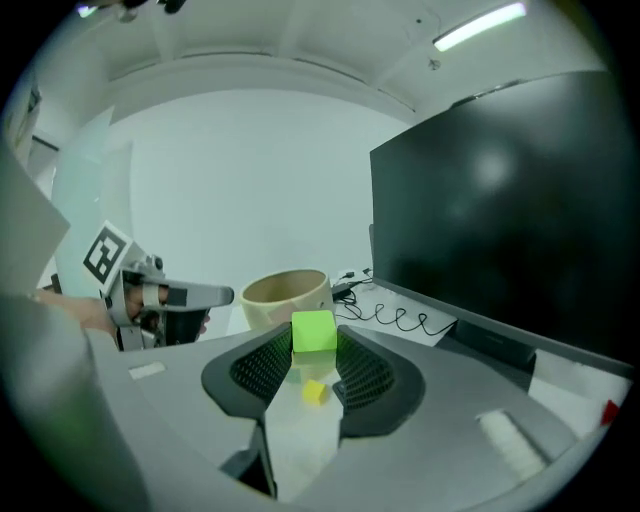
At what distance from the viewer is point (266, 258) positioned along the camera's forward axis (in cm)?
120.1

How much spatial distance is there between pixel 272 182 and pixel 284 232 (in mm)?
435

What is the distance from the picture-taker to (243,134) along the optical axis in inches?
40.28

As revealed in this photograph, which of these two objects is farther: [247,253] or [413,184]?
[247,253]

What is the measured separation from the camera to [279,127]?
1132mm

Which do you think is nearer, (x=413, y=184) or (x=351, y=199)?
(x=413, y=184)

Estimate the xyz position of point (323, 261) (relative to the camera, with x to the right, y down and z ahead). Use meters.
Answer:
(0.037, 0.082, 1.406)

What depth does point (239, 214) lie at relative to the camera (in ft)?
3.576

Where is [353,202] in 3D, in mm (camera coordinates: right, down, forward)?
(349, -517, 1489)

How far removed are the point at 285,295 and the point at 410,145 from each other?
0.420 m

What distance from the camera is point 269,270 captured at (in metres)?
1.218

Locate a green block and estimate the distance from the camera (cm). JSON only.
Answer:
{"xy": [314, 329], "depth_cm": 10.9}

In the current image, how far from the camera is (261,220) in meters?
1.162

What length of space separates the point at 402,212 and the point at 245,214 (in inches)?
45.25

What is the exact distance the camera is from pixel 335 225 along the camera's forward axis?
4.683 feet

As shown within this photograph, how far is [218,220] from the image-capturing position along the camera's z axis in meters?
1.030

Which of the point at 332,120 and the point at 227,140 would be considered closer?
the point at 227,140

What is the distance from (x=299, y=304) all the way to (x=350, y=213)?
1.400 meters
